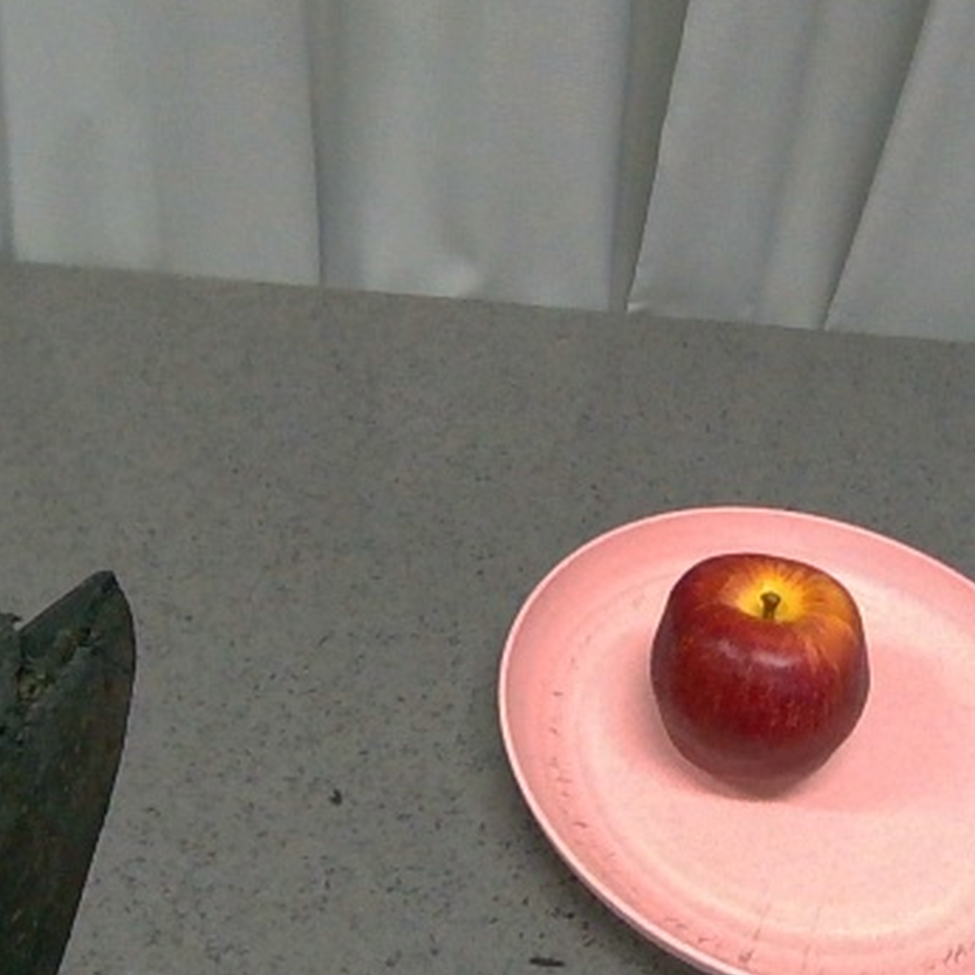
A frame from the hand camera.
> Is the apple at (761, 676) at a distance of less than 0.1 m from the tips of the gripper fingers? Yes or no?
no
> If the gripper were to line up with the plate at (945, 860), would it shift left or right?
right
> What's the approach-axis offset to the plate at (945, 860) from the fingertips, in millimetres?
183 mm
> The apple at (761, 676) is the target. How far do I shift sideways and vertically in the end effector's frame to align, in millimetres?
82 mm to the right, then 200 mm down
